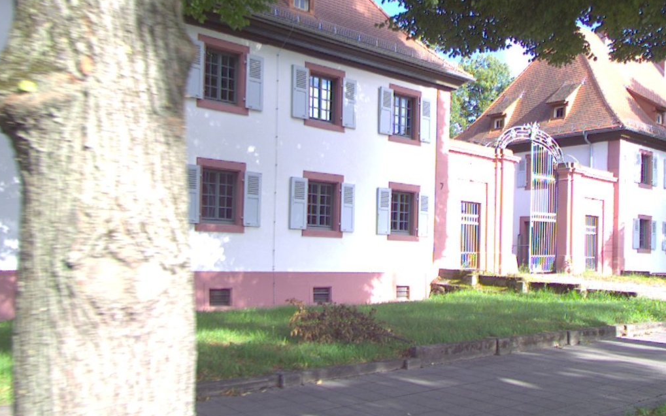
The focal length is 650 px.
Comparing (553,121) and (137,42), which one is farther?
(553,121)

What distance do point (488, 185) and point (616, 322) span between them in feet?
42.2

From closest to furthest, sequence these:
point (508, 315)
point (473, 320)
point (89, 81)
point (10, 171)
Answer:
point (89, 81), point (473, 320), point (508, 315), point (10, 171)

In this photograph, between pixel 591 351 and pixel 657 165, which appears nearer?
pixel 591 351

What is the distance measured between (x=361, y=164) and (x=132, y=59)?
17.2 m

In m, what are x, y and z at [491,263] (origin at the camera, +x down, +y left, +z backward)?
(1.94, -5.76, -23.26)

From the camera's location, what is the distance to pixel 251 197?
55.1ft

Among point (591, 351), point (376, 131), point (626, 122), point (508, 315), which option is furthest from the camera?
point (626, 122)

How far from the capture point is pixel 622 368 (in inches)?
306

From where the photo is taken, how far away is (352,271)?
18.8 meters

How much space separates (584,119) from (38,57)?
31.4m

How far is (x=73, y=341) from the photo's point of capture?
842 centimetres

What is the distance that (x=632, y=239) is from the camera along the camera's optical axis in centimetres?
2927

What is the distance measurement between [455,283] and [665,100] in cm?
2361

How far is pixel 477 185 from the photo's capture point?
75.7 ft

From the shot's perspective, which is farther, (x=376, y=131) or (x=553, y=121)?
(x=553, y=121)

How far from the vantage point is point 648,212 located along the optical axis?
30221mm

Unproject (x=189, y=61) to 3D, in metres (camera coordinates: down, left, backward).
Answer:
(-0.50, 0.51, -2.39)

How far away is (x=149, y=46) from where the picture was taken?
82.0 inches

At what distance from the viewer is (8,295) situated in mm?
13131

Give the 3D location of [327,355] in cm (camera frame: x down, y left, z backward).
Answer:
(168, 5, -754)

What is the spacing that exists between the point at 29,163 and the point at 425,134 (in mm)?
11833

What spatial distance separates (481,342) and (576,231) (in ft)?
64.6
